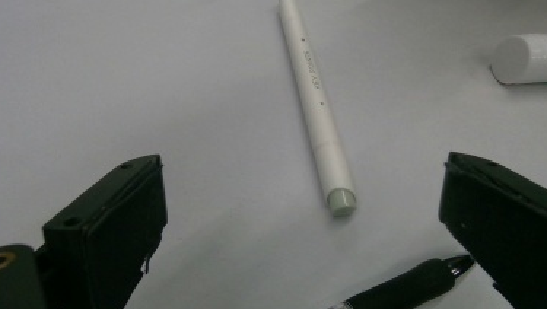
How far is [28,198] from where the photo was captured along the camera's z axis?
5.09 inches

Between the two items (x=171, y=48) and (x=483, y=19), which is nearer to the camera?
(x=171, y=48)

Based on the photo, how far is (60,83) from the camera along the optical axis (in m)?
0.17

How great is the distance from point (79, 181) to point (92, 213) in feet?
0.29

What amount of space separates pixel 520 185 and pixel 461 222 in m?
0.02

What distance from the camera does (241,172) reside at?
0.461 ft

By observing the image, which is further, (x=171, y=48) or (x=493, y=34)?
(x=493, y=34)

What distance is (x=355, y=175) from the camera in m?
0.14

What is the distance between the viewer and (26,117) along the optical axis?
0.15 metres

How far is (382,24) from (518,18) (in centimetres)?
9.8

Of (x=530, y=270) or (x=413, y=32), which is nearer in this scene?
(x=530, y=270)

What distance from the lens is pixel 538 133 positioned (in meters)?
0.16

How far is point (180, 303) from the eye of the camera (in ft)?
0.36

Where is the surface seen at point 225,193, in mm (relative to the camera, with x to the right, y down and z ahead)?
(-20, 16, 135)

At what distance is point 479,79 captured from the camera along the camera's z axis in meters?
0.18

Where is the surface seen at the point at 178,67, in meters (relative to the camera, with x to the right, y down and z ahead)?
(-0.053, -0.048, 0.175)

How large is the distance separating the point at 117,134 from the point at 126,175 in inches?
3.32

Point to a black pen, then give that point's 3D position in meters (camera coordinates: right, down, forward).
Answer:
(391, 290), at (0.040, 0.046, 0.108)
